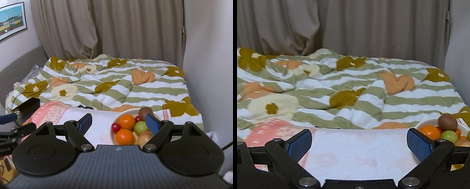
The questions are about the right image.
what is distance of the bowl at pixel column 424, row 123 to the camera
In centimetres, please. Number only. 46.2
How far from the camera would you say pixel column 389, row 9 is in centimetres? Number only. 130.8
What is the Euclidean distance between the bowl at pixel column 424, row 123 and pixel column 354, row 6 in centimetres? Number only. 120.0
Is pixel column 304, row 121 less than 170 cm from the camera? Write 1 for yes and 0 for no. 1
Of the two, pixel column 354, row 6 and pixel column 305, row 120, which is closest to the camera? pixel column 305, row 120
